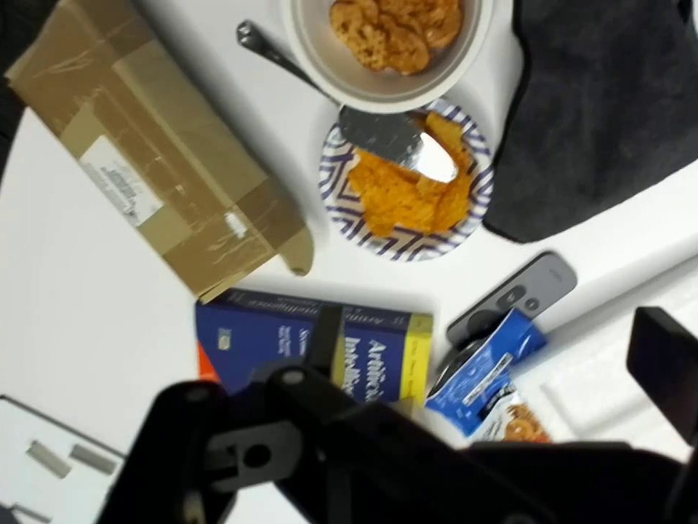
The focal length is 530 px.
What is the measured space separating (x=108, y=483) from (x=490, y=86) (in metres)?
0.702

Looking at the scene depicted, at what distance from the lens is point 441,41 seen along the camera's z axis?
16.08 inches

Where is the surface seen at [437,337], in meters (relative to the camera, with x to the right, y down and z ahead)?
(0.092, 0.078, 0.550)

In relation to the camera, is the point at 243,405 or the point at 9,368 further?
the point at 9,368

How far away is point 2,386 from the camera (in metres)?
0.716

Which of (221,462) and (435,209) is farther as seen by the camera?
(435,209)

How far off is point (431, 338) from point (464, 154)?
0.177m

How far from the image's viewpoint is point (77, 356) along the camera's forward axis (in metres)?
0.668

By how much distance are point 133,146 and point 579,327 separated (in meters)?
0.433

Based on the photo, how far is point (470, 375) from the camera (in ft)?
1.729

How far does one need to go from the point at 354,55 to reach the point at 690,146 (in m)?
0.272

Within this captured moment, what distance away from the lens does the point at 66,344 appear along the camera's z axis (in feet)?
2.176

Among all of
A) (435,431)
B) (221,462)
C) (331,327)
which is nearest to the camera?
(221,462)

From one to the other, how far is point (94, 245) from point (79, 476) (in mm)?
361

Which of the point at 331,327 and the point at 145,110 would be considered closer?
the point at 331,327

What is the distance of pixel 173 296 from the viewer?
0.600 m

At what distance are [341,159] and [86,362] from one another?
42.3 cm

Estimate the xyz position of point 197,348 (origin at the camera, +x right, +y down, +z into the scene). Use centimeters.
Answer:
(-17.3, 9.9, 62.5)

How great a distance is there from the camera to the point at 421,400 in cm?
53.9

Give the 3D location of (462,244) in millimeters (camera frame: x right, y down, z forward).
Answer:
(108, -16, 503)

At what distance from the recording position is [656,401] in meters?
0.140

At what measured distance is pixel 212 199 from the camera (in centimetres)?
46.0

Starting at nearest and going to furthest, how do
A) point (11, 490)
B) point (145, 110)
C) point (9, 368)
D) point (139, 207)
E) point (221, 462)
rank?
point (221, 462)
point (145, 110)
point (139, 207)
point (9, 368)
point (11, 490)
